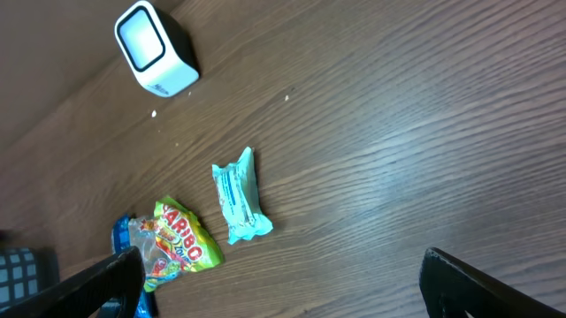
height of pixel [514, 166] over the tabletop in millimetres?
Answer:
0 millimeters
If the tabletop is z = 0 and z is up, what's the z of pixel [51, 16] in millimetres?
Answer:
124 millimeters
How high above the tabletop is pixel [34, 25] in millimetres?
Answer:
133 millimeters
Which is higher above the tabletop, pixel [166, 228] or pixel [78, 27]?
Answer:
pixel [78, 27]
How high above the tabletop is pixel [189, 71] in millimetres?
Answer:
27 millimeters
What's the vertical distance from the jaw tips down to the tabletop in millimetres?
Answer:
272 millimeters
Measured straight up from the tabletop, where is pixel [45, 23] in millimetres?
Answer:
124 millimeters
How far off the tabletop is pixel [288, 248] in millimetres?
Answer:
0 millimeters
